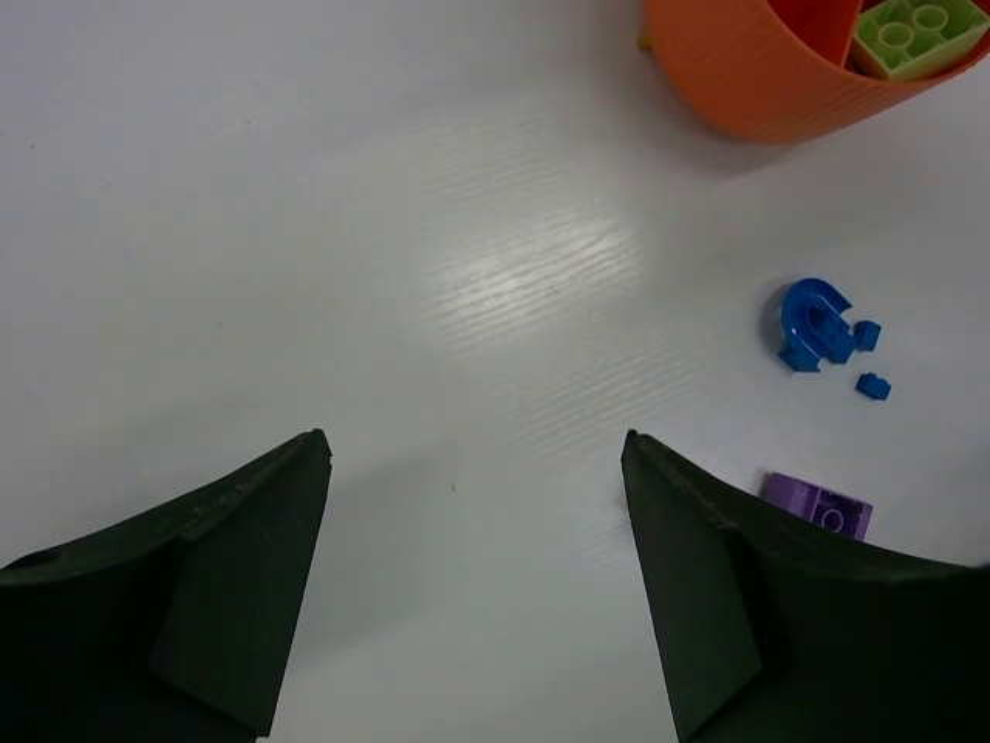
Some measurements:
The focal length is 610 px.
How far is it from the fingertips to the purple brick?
253 mm.

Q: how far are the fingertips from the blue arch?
255 mm in a straight line.

